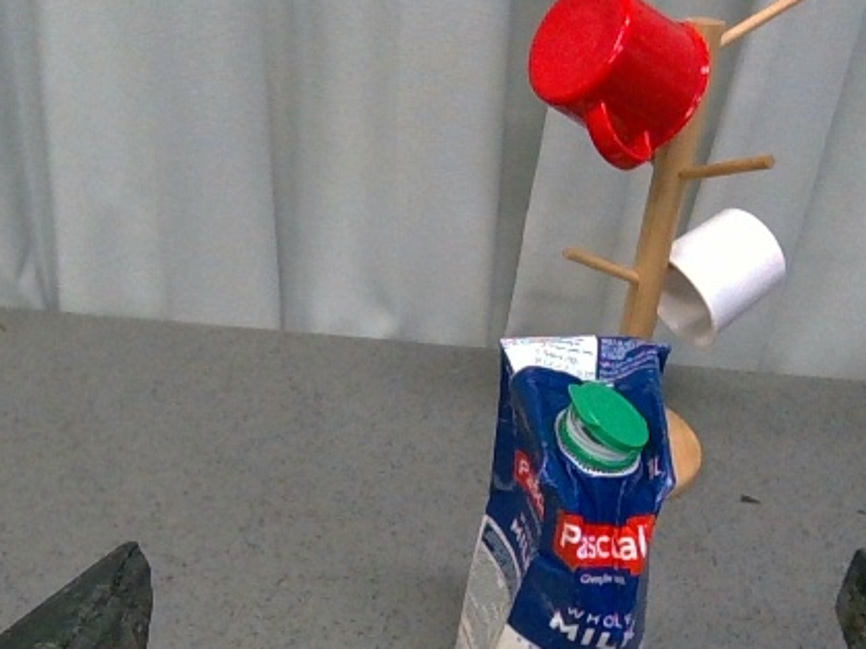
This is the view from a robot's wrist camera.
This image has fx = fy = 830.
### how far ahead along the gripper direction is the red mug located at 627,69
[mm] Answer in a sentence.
Only counting the approach direction, the red mug located at 627,69 is forward of the fingertip plane by 358 millimetres.

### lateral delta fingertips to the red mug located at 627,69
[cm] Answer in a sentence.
Lining my fingers up with the red mug located at 627,69 takes a sideways move of 9.7 centimetres to the right.

